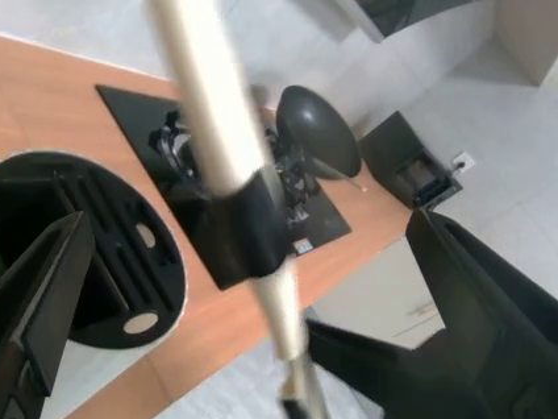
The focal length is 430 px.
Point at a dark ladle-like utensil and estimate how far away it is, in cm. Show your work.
Position in the image: (315, 129)
Opposite edges: (282, 93), (351, 175)
Apparent span = sqrt((351 - 282)^2 + (175 - 93)^2) = 107 px
Actual span ≈ 28.7 cm
Depth = focal length * actual span / apparent span = 430 * 28.7 / 107 = 115.3 cm
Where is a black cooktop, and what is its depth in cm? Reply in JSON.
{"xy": [141, 112], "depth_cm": 71.2}
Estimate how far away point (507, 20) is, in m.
1.458
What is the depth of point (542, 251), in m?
1.827
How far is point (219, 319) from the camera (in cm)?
59.8
